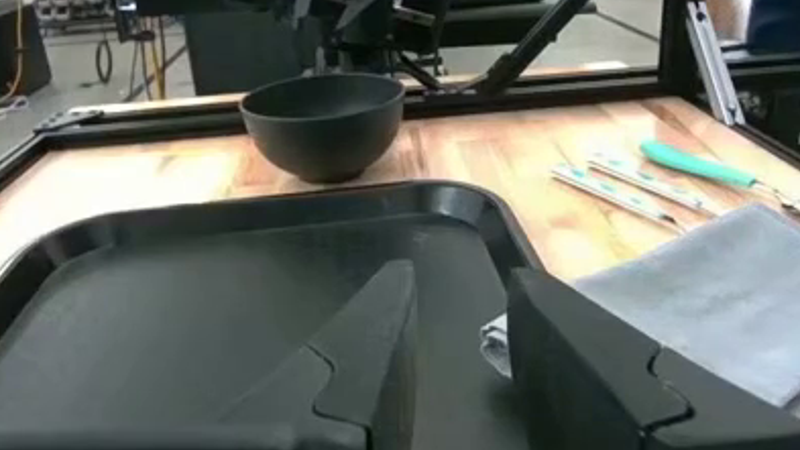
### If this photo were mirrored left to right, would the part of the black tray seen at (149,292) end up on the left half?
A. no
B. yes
A

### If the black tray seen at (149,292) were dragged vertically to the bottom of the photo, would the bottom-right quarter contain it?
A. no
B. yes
A

